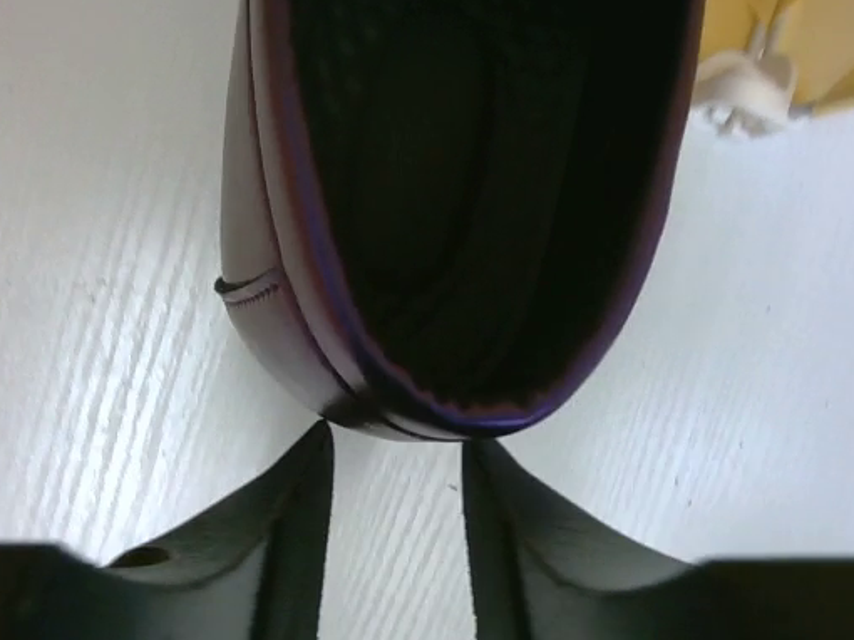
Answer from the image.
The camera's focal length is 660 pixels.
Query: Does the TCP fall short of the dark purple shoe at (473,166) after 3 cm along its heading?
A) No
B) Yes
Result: B
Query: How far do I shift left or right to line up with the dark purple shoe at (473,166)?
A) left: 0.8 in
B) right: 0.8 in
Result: B
